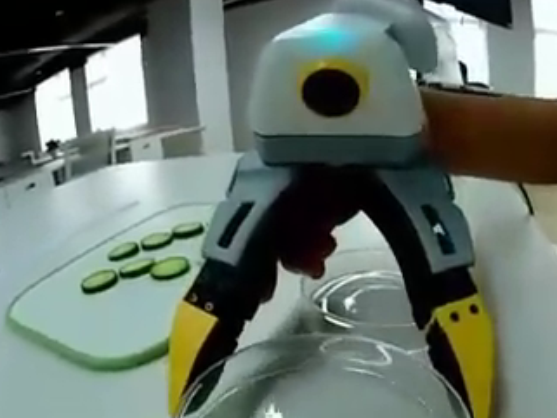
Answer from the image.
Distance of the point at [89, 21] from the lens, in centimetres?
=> about 413 centimetres
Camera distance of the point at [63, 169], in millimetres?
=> about 2357 millimetres
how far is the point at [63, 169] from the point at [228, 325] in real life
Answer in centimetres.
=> about 273 centimetres
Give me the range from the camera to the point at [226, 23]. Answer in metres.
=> about 5.16 metres
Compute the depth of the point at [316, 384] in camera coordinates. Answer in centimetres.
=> about 14 centimetres
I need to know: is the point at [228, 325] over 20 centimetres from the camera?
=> no
